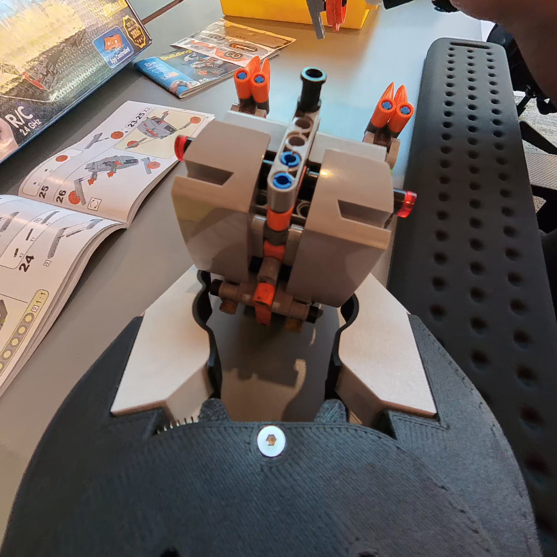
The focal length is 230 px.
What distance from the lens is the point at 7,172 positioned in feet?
0.803

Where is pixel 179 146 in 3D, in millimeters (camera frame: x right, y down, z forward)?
(-33, -43, 77)

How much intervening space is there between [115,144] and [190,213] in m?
0.276

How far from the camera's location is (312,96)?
0.069m

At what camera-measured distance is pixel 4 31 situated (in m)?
0.216

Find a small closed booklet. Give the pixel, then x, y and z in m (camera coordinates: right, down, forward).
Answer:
(180, 75), at (-0.138, -0.287, 0.331)

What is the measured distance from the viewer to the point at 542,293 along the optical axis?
0.152 meters

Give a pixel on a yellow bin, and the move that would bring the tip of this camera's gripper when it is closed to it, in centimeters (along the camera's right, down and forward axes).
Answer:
(289,12), offset (2.0, -45.9, 26.3)

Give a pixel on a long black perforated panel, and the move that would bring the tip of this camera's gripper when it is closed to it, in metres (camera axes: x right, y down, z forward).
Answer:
(470,211), offset (0.153, -0.039, 0.032)

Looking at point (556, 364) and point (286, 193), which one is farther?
point (556, 364)

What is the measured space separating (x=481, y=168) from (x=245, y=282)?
24.3 cm

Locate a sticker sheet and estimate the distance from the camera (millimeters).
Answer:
(235, 45), 379 millimeters

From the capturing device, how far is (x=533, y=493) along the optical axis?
4.17 inches

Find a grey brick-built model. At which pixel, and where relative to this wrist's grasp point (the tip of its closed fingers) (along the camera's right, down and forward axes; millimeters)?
[283, 193], offset (2, -8, -92)

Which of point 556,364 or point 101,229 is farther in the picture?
point 101,229

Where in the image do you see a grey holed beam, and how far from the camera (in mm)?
(291, 159), 66 mm

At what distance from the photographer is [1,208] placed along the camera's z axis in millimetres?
196

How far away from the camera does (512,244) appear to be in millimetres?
170

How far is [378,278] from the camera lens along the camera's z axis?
0.183 meters

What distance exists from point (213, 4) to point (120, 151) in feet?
1.594

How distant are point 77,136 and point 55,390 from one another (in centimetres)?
28.5

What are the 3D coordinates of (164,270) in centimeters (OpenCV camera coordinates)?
(-9.2, -0.6, 18.8)

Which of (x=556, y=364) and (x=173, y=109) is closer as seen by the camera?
(x=556, y=364)
